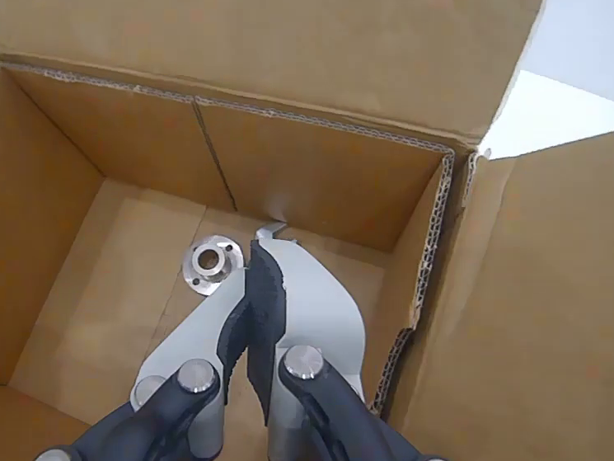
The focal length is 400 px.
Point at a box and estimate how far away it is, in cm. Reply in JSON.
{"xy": [223, 42], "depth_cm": 19.8}
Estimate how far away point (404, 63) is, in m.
0.17
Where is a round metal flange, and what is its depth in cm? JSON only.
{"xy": [213, 257], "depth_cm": 35.4}
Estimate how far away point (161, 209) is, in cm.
37.6
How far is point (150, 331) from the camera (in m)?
0.35
